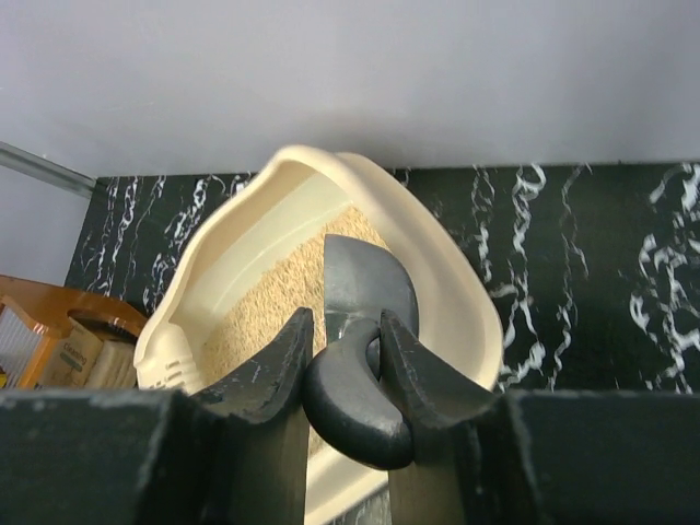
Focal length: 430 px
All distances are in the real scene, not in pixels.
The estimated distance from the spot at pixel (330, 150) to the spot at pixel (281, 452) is 43.2 cm.
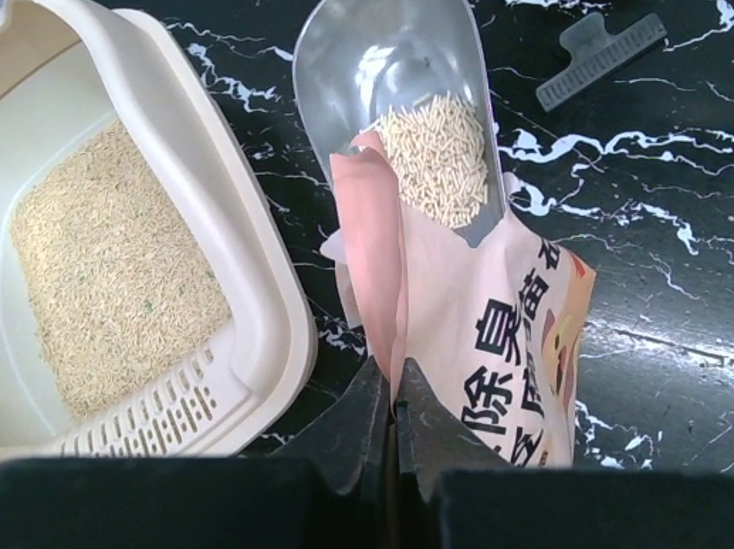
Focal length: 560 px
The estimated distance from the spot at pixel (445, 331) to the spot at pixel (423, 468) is 10.6 cm.
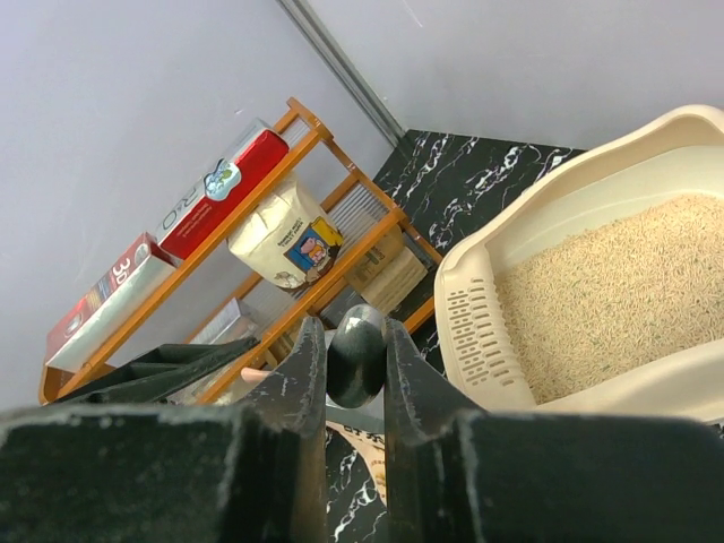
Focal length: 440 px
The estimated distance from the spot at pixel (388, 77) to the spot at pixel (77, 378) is 67.1 cm.
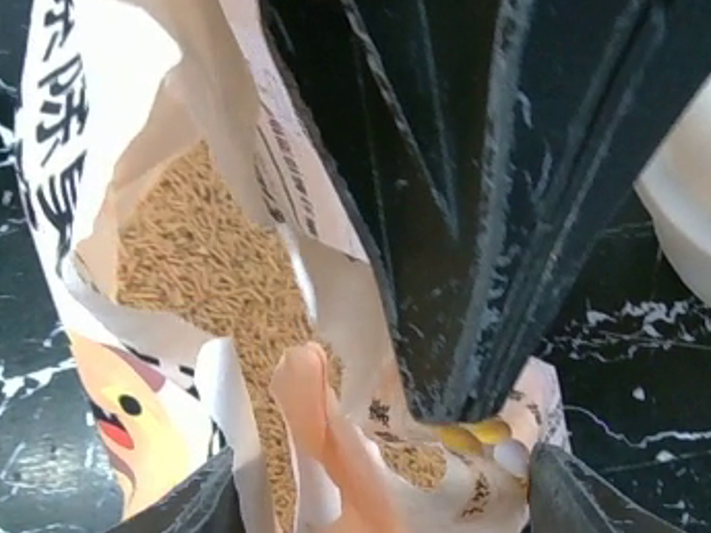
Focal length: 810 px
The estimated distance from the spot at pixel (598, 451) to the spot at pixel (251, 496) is 21.4 cm.
